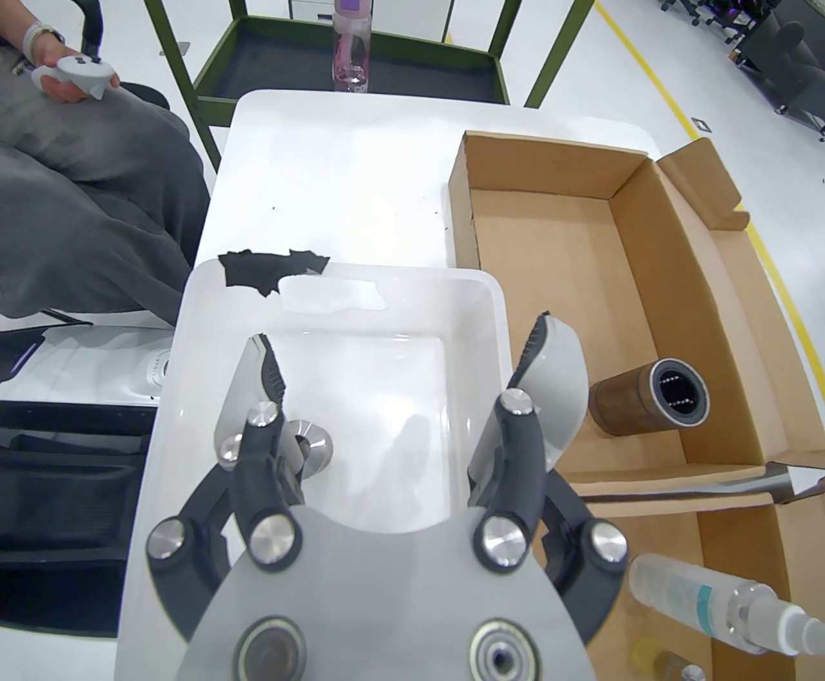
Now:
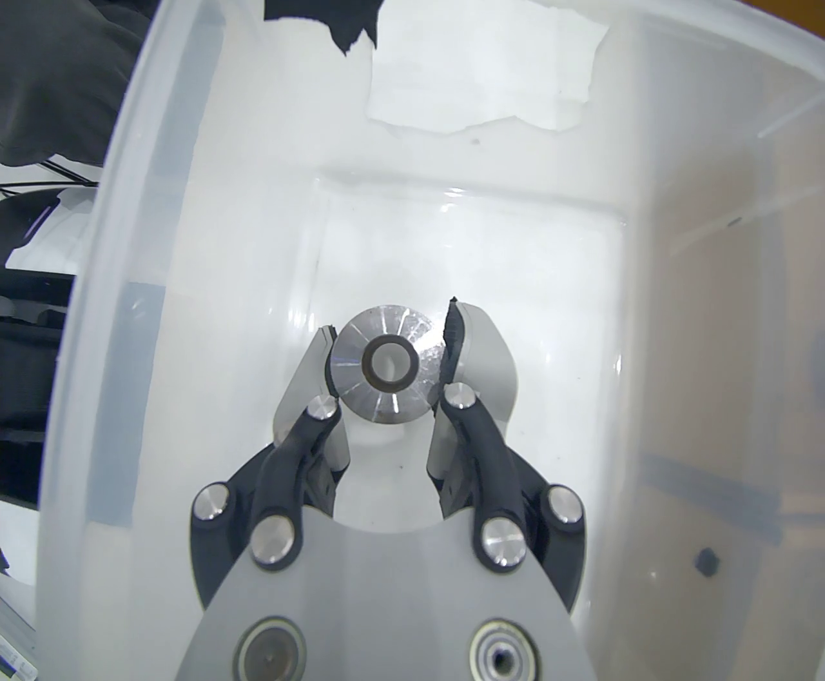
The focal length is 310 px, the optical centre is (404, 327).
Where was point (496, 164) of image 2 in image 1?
[358, 322]
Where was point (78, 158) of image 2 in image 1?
[73, 309]
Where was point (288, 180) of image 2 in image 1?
[241, 340]
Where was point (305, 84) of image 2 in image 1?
[248, 303]
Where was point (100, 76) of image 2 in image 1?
[99, 256]
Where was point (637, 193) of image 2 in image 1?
[441, 326]
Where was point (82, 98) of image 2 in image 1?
[84, 272]
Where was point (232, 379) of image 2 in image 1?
[208, 464]
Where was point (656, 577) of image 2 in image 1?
hidden
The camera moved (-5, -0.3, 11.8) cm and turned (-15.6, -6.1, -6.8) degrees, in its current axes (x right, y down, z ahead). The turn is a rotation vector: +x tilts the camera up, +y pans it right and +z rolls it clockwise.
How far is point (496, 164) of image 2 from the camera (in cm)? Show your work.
Same point in image 1: (358, 322)
Lens distortion: small
Without the rotation = (358, 322) rotated by (15.6, 6.1, 6.8) degrees = (396, 232)
Disparity in x = 396 - 496 = -100 px
Pixels from centre = 396 - 404 = -8 px
Depth = (focal length · move right - pixels from centre · move ahead) / disparity = (310 · (-5) - (-8) · 11.8) / (-100) = (-1550 - (-94.4)) / (-100) = -1455.6 / (-100) = 14.6 cm
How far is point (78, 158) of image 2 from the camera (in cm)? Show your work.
Same point in image 1: (73, 309)
Lens distortion: too large to triangulate
Estimated depth ≈ 31.0 cm
